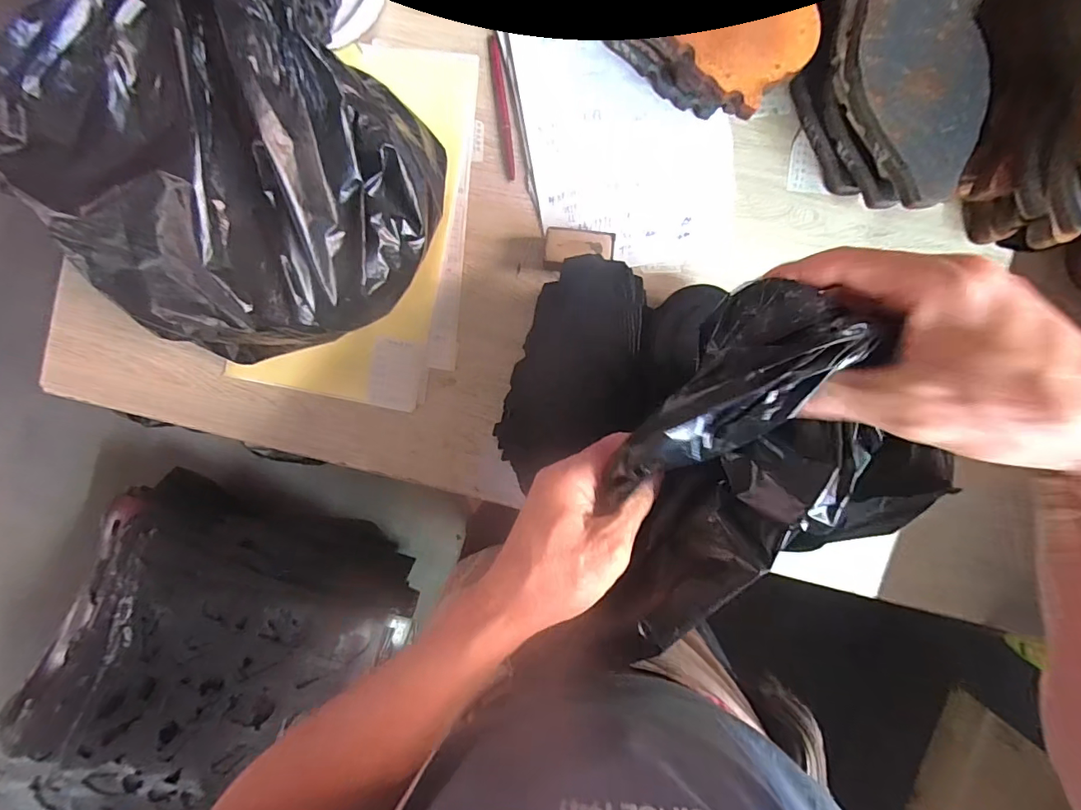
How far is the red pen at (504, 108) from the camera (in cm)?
48.0
